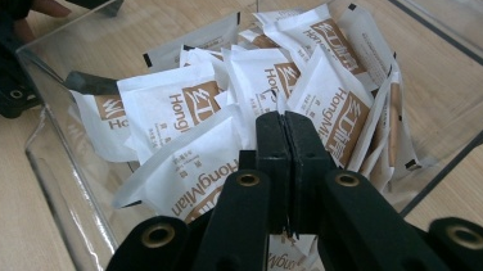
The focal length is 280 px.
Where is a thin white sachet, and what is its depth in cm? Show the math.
Position in the image: (168, 96)
Opposite edges: (128, 122), (214, 101)
Span in pixels = √((214 - 128)² + (122 - 101)²) = 89 px
Real span ≈ 4.3 cm
Distance from the camera = focal length × real span / span in pixels = 280 × 4.3 / 89 = 13.5 cm
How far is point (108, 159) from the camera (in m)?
0.129
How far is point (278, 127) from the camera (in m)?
0.097
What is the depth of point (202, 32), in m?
0.176
